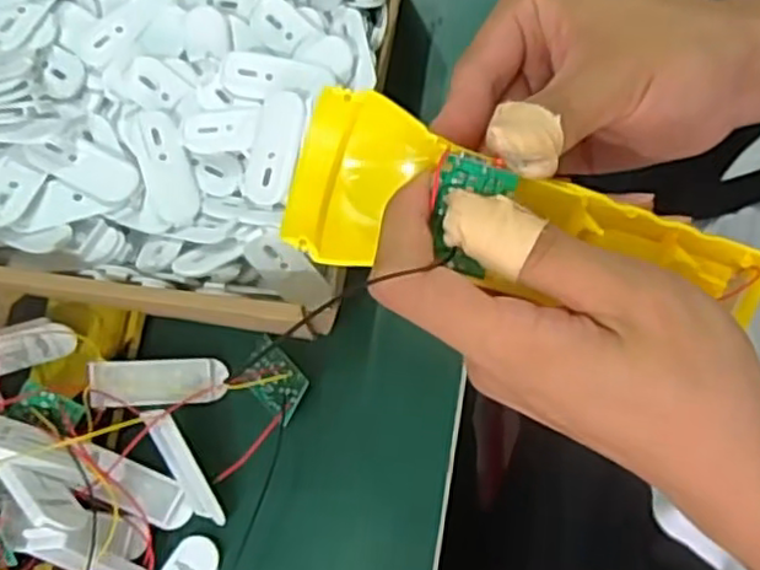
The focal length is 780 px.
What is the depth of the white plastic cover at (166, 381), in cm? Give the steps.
Opposite edges: (87, 387), (228, 382)
Actual size ≈ 6.4 cm
Size in pixels = √((228 - 87)² + (387 - 382)²) = 141 px
Depth = focal length · actual size / size in pixels = 780 · 6.4 / 141 = 35.4 cm
